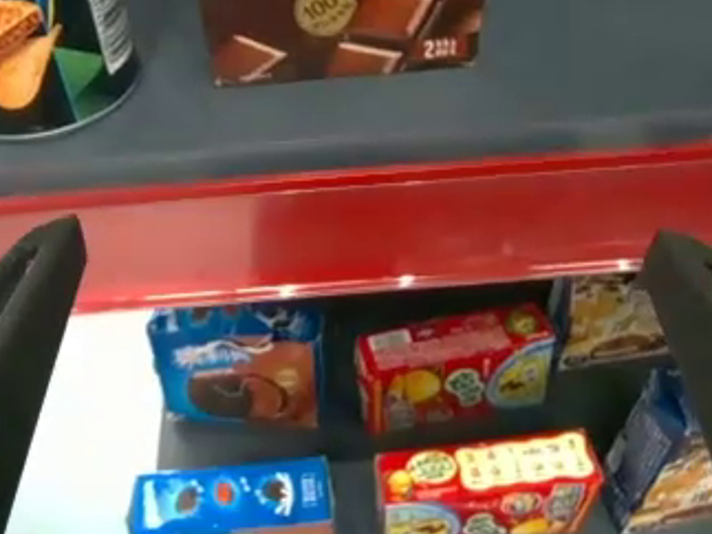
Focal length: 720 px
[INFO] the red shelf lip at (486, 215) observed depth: 0.219 m
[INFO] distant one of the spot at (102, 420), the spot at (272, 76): the spot at (102, 420)
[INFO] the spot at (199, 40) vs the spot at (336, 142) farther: the spot at (199, 40)
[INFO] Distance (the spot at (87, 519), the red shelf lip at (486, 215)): 1.027 m
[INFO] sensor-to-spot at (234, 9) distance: 0.214 m
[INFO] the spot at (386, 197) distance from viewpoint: 0.213 m
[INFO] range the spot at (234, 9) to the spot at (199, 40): 0.041 m
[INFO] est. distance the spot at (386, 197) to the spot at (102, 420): 1.078 m
